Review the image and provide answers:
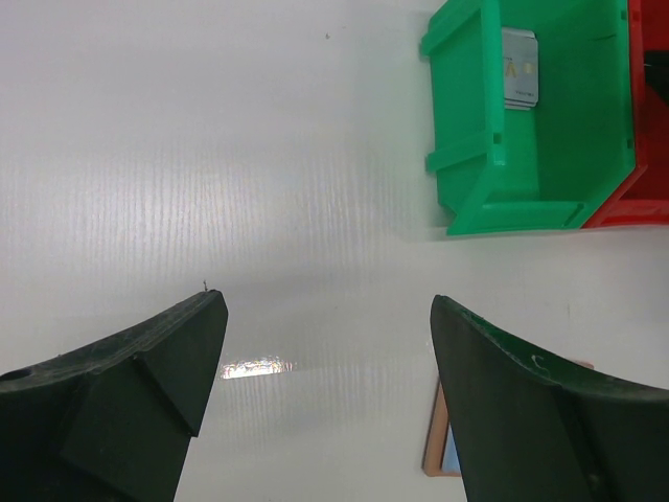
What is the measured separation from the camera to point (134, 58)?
0.817ft

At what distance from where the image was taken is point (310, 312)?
28.2 centimetres

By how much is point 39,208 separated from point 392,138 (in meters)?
0.23

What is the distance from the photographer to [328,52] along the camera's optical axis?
0.29 m

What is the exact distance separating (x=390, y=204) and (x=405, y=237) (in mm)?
27

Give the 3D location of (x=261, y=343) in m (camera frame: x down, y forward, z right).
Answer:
(0.059, 0.271, -0.051)

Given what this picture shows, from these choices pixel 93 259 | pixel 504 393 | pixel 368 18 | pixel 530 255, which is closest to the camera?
pixel 504 393

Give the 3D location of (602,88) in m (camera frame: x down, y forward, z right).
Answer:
(-0.118, 0.286, 0.187)

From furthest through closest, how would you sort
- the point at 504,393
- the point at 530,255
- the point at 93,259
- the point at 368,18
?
the point at 530,255 → the point at 368,18 → the point at 93,259 → the point at 504,393

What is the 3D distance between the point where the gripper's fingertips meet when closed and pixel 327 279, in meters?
0.14

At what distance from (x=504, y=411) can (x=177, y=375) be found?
8.0 centimetres

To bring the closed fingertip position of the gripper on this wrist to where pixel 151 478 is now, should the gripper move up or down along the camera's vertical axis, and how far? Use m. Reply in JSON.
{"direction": "down", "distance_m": 0.035}

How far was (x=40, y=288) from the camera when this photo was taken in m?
0.23

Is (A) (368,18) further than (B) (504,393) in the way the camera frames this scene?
Yes

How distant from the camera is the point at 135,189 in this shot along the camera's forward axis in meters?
0.25

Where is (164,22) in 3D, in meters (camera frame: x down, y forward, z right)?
(-0.146, 0.255, -0.110)

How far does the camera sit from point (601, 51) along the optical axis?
11.24 inches

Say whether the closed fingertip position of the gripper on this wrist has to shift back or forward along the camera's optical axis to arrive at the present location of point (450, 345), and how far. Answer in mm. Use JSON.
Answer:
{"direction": "back", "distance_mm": 28}

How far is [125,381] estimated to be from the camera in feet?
0.27

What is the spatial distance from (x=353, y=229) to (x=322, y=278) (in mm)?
42

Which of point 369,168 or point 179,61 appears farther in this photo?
point 369,168

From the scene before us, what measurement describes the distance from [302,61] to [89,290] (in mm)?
202

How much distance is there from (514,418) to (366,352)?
0.731 ft

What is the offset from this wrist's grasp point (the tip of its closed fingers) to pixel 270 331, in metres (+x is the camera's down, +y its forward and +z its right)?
(0.034, 0.123, -0.041)

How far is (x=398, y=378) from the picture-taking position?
30.2 cm

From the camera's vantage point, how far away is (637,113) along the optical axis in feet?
0.90
